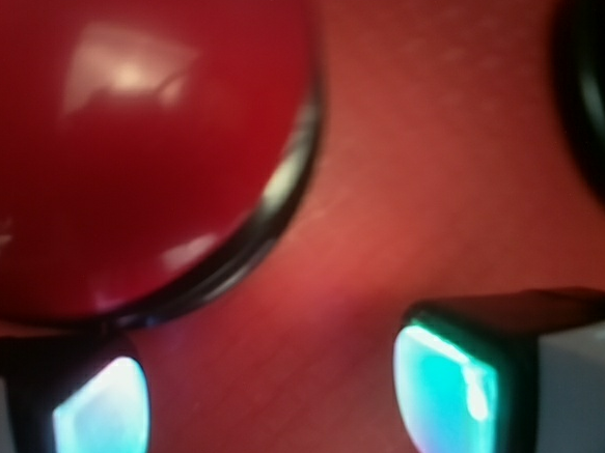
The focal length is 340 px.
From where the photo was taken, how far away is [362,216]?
3.21 inches

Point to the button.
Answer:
(117, 131)

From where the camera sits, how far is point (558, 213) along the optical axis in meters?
0.095

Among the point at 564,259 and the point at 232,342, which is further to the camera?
the point at 564,259

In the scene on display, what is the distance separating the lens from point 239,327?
2.94 inches

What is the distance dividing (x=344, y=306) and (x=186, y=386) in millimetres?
40

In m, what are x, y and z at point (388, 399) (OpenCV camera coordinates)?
(0.021, 0.043, 0.084)

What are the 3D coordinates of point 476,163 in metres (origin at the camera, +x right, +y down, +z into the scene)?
(0.044, -0.016, 0.088)

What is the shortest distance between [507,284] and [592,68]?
0.193ft

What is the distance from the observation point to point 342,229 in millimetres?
80

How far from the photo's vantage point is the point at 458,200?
87 millimetres

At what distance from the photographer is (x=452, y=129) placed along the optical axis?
0.086 m

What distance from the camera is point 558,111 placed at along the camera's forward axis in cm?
9.3

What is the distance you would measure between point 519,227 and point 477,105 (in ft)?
0.111

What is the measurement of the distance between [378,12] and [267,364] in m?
0.087

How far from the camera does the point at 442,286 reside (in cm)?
8.7
